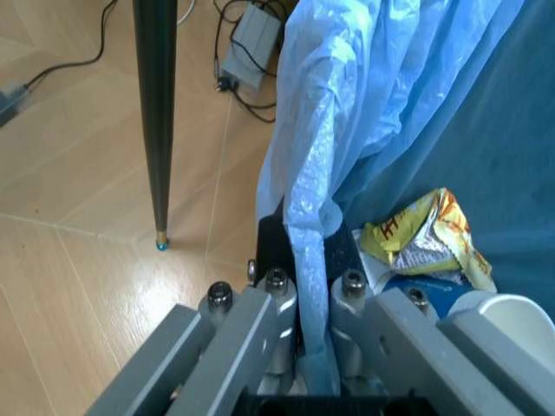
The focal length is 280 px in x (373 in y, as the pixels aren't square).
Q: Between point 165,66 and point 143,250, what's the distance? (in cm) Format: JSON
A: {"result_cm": 52.3}
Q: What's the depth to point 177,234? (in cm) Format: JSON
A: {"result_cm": 80.1}
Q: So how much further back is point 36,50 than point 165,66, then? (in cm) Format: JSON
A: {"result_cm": 50.1}
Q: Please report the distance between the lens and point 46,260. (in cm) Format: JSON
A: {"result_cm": 70.9}
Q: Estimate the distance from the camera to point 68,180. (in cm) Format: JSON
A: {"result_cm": 77.2}
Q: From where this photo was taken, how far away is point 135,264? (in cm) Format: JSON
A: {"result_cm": 75.4}
